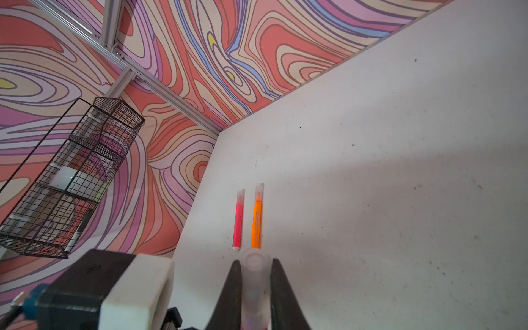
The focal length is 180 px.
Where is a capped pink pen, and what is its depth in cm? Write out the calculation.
Pixel: (238, 220)
Opposite edges: (236, 250), (241, 190)
Apparent size = √((241 − 236)² + (250 − 190)²) = 60 px
Physical size ≈ 13.4 cm
Depth = focal length × physical size ÷ apparent size = 180 × 13.4 ÷ 60 = 40.2 cm
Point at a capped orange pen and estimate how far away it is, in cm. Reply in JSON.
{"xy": [256, 220], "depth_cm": 37.9}
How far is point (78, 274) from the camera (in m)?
0.083
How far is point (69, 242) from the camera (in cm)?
40.2
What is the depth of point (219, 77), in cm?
61.4
